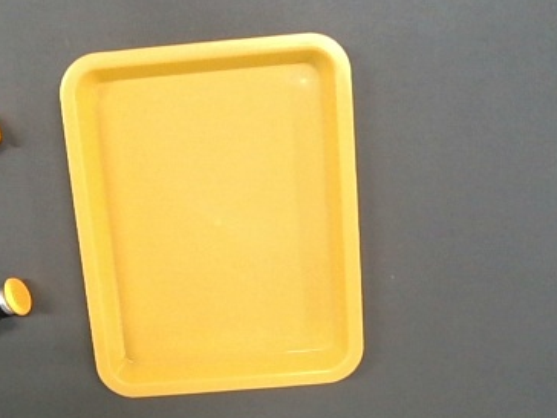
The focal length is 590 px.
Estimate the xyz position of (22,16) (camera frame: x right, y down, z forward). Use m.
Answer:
(-0.242, -0.183, 0.545)

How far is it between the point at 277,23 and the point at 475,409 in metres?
0.44

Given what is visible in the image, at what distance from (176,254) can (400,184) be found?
230 mm

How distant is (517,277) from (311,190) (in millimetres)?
227

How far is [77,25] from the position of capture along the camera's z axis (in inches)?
21.67

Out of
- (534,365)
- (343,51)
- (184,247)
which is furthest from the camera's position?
(534,365)

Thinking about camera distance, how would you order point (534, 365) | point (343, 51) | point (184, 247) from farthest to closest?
point (534, 365) > point (184, 247) > point (343, 51)

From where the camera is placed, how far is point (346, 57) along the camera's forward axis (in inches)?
22.70

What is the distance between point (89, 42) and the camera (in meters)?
0.55

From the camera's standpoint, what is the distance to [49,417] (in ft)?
1.96

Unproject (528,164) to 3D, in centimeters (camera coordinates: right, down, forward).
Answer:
(23.9, -4.2, 60.6)

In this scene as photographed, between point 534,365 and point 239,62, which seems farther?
point 534,365

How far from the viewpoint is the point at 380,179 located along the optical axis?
59.5 cm

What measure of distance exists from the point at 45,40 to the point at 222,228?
0.25 m

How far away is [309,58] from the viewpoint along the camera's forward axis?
56.2 centimetres

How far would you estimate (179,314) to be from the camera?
594 mm

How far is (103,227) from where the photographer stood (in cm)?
56.9

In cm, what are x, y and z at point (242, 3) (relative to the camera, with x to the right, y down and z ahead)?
(-3.5, -19.0, 56.2)

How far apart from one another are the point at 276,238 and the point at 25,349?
287mm

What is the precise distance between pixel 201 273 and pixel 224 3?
0.26 m

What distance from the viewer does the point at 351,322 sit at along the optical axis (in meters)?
0.59

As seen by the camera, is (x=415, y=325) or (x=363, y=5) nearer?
(x=363, y=5)
